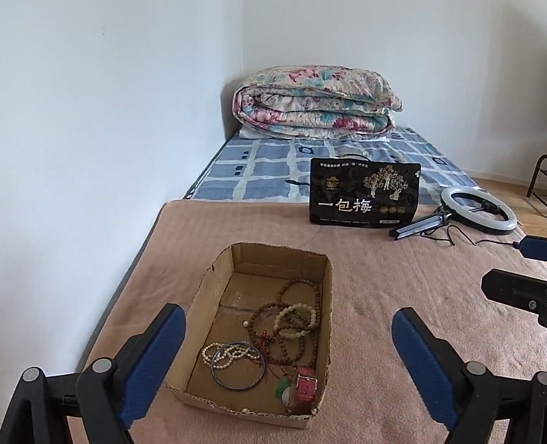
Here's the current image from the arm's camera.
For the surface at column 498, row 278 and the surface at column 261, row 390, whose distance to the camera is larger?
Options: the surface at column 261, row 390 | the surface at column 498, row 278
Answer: the surface at column 261, row 390
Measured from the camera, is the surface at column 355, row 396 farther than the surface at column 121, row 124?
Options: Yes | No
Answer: No
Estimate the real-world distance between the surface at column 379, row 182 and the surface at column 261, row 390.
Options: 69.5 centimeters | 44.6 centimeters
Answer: 44.6 centimeters
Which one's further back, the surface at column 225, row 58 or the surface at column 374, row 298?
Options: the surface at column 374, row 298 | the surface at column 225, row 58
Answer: the surface at column 225, row 58
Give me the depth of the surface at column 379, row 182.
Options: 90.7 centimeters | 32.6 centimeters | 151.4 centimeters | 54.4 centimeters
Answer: 54.4 centimeters
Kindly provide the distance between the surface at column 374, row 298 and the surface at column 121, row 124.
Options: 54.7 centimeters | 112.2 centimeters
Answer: 54.7 centimeters
